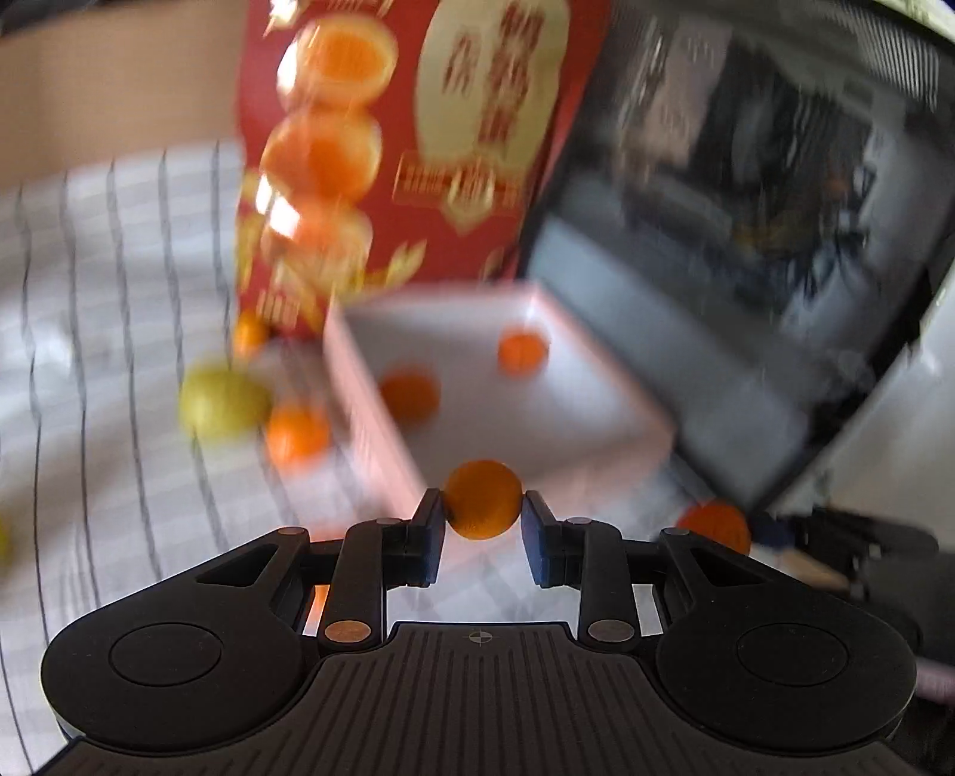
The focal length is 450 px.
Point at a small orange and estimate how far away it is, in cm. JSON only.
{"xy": [482, 491], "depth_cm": 14.1}
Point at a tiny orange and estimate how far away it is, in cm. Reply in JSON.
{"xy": [296, 434], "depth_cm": 26.5}
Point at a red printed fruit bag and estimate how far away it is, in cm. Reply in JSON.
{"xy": [399, 128], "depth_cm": 26.3}
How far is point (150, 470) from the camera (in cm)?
24.1
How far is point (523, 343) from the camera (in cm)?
39.2
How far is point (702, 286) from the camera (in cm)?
37.8
